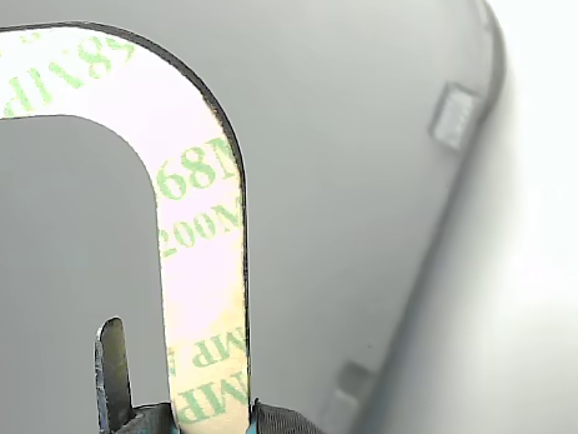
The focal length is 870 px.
What's the camera's distance to the light grey holder at pixel [348, 134]? Round it. Reply in plain English.
In this image, the depth of the light grey holder at pixel [348, 134] is roughly 8 inches.
What is the Euclidean distance between the light grey holder at pixel [348, 134] and the spot at pixel [577, 382]? Round it. Reply in plain English.
The distance separating the light grey holder at pixel [348, 134] and the spot at pixel [577, 382] is roughly 5 inches.
Estimate the real-world distance between the spot at pixel [551, 370] and the spot at pixel [551, 144]. Round it. Reply in plain English.
The vector from the spot at pixel [551, 370] to the spot at pixel [551, 144] has a length of 3 inches.
